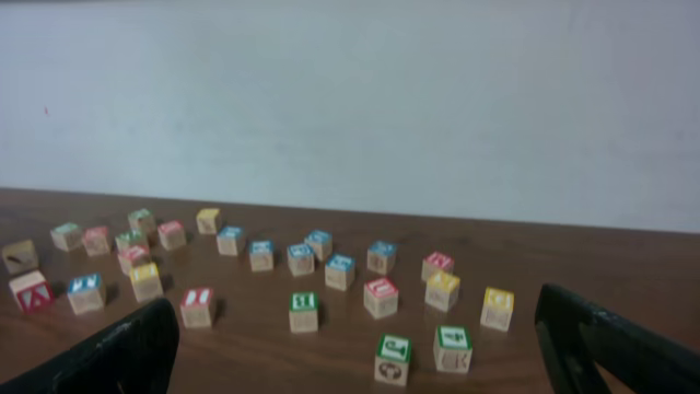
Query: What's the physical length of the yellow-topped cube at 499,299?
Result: About 4.2 cm.
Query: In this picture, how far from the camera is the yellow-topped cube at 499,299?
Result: 39.5 cm, roughly.
